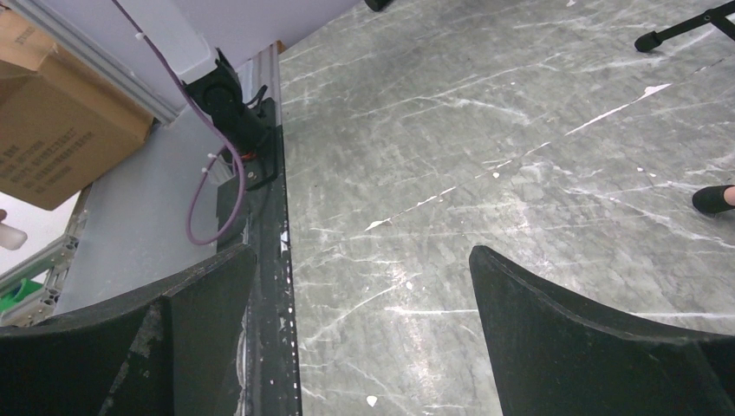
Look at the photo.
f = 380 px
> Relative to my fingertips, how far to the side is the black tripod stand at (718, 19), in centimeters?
29 cm right.
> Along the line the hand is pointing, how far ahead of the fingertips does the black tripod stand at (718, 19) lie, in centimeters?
Roughly 24 cm.
